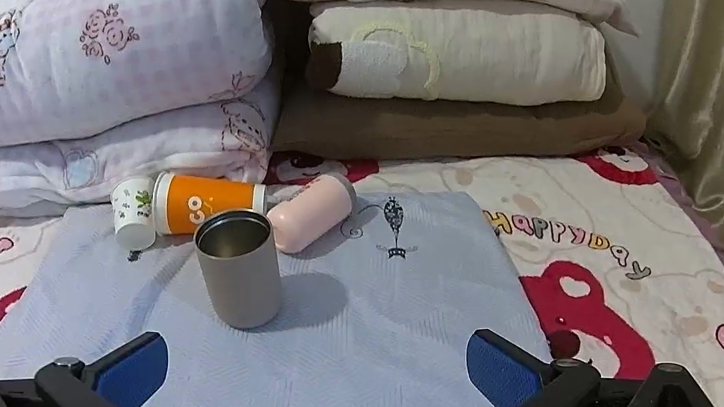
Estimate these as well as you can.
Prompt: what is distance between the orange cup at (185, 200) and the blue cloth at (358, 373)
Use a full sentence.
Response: The blue cloth at (358, 373) lies at a distance from the orange cup at (185, 200) of about 29.0 centimetres.

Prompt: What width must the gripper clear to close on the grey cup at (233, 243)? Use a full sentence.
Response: Edge to edge, the grey cup at (233, 243) spans 7.0 centimetres.

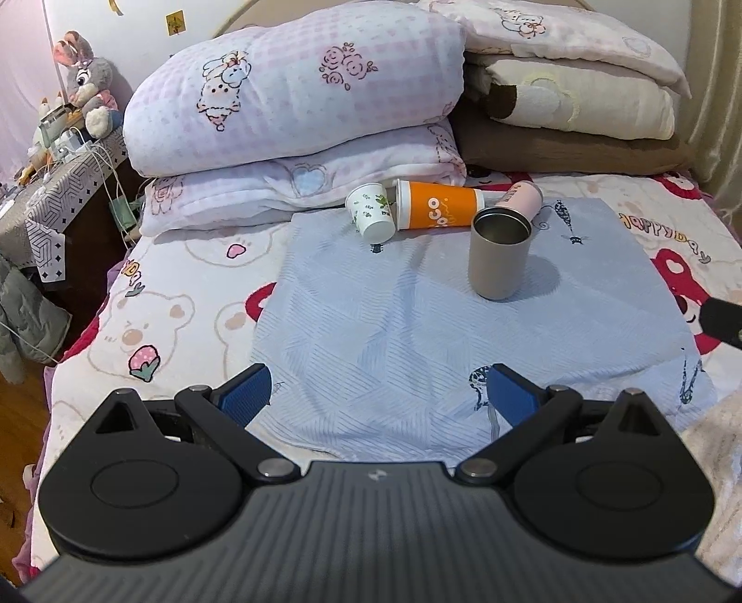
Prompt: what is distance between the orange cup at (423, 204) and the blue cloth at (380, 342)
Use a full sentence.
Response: The blue cloth at (380, 342) lies at a distance from the orange cup at (423, 204) of about 21.8 centimetres.

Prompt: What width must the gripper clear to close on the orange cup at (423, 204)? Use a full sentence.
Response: Edge to edge, the orange cup at (423, 204) spans 6.6 centimetres.

